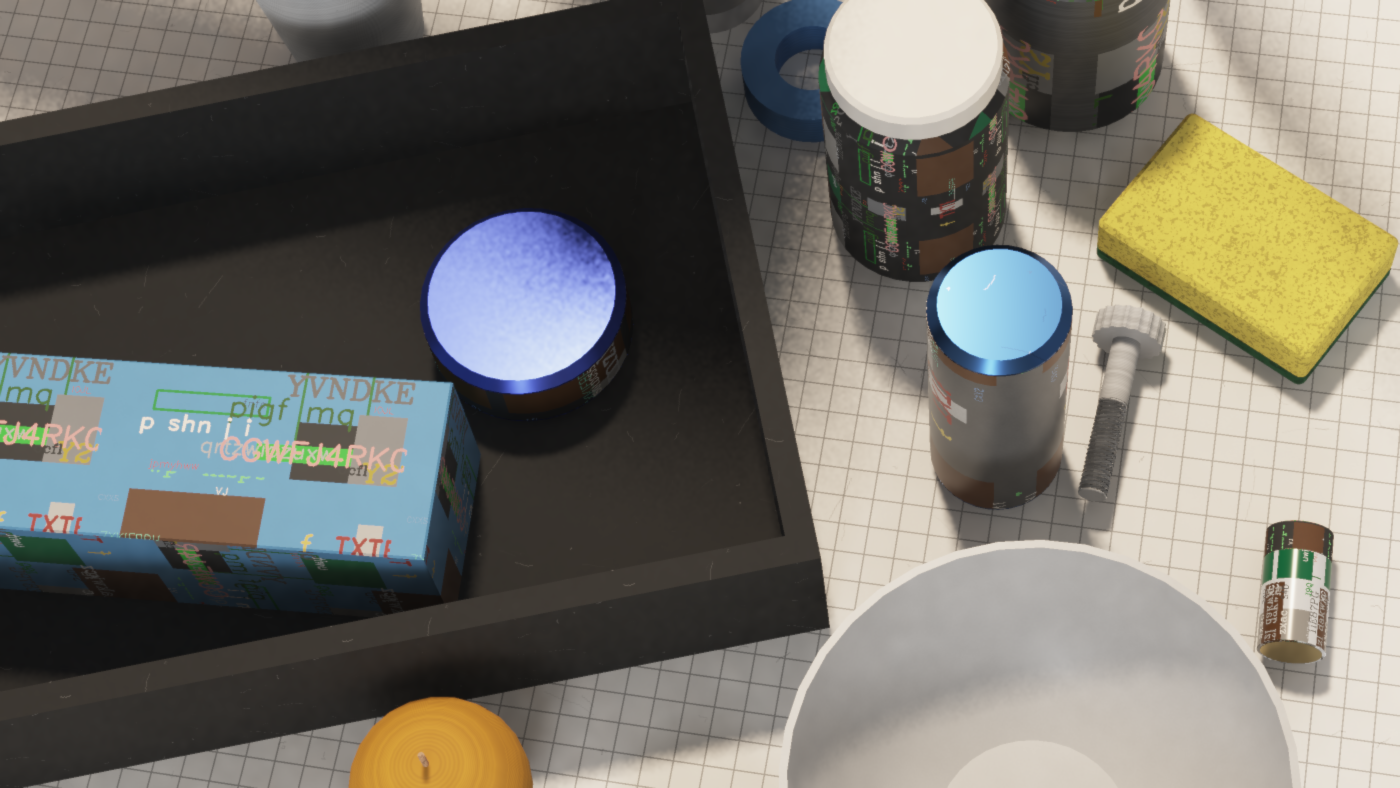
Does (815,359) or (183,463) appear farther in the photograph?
(815,359)

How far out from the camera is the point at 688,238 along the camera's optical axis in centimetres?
118.2

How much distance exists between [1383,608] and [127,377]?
0.50 meters

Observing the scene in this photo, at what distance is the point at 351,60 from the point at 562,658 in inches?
10.39

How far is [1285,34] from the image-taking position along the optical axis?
120.3 centimetres

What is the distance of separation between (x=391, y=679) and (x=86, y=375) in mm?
172

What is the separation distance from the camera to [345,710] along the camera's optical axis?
3.589 ft

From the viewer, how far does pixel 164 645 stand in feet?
3.69

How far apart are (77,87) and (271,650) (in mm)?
330

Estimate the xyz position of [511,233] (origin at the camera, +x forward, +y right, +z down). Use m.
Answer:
(1.151, -0.078, -0.066)

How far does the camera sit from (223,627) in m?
1.13

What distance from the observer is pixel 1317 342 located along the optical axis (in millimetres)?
1110

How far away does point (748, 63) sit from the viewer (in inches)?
47.15

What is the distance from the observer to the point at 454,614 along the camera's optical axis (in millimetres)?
1042

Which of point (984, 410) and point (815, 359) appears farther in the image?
point (815, 359)

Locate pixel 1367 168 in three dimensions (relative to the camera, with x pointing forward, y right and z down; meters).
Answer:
(1.172, 0.280, -0.095)
